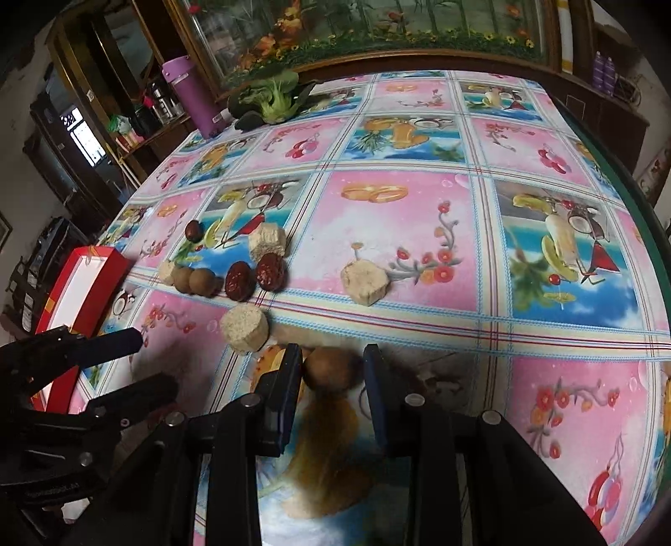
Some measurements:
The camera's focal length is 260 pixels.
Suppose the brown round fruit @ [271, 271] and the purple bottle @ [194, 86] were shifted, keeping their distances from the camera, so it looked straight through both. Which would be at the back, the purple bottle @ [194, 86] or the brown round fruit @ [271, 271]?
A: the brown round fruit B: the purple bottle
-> B
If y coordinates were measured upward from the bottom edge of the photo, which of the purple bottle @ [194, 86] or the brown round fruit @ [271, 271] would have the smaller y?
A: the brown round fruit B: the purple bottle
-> A
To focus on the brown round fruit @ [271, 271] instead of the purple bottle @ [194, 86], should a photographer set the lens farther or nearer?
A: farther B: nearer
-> B
